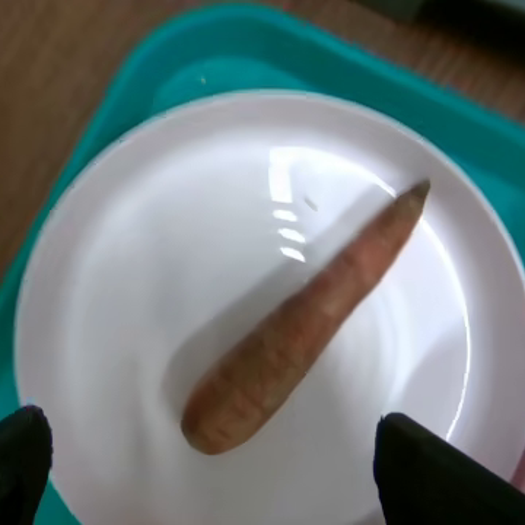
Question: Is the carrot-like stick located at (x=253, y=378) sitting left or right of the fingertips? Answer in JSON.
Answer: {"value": "right"}

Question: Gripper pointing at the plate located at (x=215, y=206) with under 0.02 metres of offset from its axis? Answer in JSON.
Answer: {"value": true}

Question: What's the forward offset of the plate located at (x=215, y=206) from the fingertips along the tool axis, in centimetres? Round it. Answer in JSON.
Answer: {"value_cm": 11}

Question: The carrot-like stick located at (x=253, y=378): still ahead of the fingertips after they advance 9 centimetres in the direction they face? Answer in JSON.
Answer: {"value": false}

